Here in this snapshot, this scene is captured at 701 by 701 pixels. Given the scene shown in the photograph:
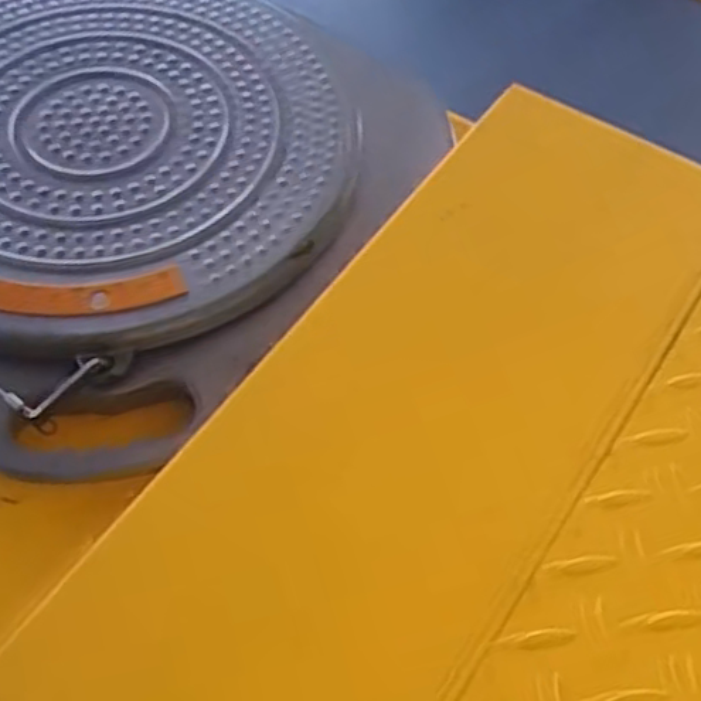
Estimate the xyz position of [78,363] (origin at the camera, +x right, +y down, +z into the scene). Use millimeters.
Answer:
(-146, 6, 481)

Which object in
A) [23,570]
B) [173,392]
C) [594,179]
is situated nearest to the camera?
[23,570]

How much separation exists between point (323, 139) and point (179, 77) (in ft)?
0.38

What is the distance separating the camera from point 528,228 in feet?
1.83

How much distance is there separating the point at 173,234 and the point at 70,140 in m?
0.10

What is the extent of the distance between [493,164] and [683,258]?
0.12 m

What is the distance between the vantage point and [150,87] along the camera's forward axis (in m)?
0.60

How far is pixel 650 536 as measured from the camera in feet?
1.45

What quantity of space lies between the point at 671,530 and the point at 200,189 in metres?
0.32

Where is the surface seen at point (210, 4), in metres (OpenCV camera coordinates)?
(-0.103, -0.254, 0.660)

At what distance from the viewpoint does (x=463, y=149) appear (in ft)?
1.90

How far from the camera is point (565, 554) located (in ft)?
1.42

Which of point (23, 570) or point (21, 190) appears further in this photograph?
point (21, 190)

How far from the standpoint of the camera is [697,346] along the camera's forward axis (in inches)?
19.96

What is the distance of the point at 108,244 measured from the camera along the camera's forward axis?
52.4cm

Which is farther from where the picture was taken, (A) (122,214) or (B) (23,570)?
(A) (122,214)

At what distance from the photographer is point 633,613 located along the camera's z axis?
42.0 cm

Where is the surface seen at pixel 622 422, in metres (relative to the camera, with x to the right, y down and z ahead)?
(0.138, 0.036, 0.475)

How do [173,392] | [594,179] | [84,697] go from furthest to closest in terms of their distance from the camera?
[594,179] → [173,392] → [84,697]

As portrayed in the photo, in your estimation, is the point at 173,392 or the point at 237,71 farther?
the point at 237,71

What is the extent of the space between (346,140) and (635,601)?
0.32m

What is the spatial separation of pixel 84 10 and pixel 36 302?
275 millimetres

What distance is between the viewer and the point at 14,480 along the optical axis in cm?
48.8
